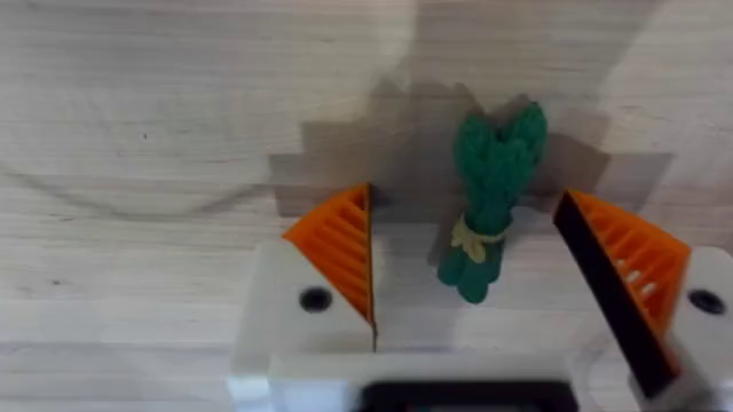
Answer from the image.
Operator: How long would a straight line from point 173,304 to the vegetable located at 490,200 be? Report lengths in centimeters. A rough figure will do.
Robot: Somewhere around 18 centimetres.
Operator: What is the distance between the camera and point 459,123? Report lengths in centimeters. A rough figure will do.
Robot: I'd say 17 centimetres.
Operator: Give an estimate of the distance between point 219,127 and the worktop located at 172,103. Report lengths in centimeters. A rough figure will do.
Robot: About 2 centimetres.
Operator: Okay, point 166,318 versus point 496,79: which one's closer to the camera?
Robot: Going with point 496,79.
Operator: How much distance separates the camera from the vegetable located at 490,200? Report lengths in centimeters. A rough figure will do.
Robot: About 17 centimetres.
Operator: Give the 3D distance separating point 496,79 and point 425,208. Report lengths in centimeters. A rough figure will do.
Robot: Straight line: 6 centimetres.
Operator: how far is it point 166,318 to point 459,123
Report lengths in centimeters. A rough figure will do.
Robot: Just about 19 centimetres.
